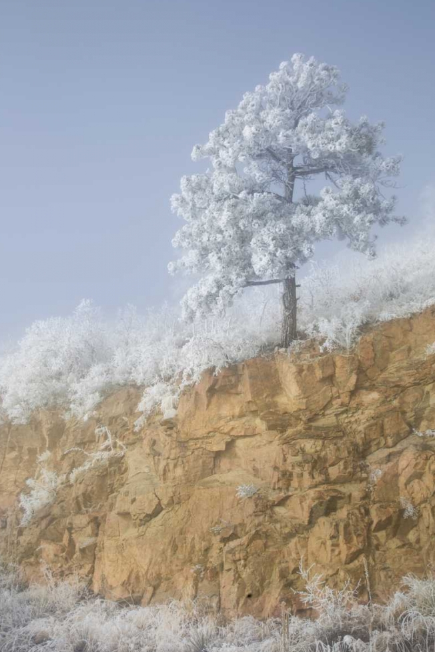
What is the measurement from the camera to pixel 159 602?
9.28 m

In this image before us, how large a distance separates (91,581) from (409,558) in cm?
610

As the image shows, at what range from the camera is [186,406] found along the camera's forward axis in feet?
34.0

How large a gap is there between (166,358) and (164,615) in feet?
16.5

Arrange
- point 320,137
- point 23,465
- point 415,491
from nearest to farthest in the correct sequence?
point 415,491 < point 320,137 < point 23,465

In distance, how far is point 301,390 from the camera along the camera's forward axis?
9.47m

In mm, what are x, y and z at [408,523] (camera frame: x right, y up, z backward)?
(3204, -3310, -8542)

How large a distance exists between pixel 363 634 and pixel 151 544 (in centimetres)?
401

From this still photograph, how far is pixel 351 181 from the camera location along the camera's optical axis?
10406 mm

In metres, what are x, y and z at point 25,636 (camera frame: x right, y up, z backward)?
(-3.40, -5.48, -9.00)

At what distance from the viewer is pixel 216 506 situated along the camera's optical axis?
952 cm

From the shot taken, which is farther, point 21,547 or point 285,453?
point 21,547

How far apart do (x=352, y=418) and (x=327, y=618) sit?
3258mm

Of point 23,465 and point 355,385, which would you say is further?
point 23,465

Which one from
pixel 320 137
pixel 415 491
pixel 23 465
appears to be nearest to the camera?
pixel 415 491

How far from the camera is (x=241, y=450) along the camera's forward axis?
9816 millimetres

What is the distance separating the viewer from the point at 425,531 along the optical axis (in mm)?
8417

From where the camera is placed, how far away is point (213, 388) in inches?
403

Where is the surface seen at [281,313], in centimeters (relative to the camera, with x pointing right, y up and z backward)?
(137, 26, -1087)

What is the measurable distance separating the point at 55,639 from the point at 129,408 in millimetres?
4503

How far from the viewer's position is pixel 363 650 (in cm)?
735

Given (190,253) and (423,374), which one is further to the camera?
(190,253)

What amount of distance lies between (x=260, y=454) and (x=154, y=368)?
3.44 meters
